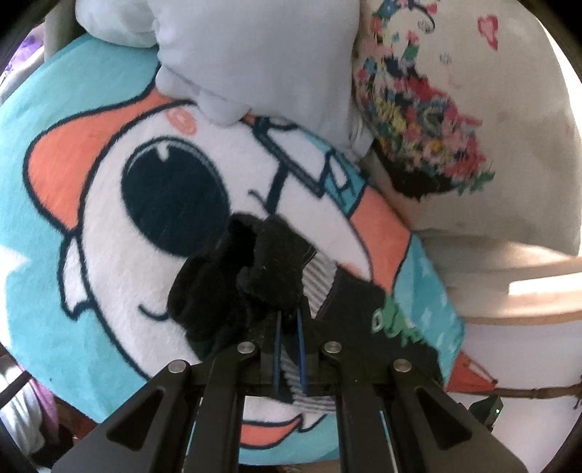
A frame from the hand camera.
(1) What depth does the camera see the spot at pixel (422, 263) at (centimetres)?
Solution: approx. 36.5 cm
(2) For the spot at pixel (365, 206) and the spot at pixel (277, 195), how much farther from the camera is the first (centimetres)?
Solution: approx. 6.7 cm
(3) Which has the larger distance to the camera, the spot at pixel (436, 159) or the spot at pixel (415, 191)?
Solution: the spot at pixel (415, 191)
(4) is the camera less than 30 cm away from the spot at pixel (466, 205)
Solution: yes
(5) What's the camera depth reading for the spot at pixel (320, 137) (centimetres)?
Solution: approx. 23.8 cm
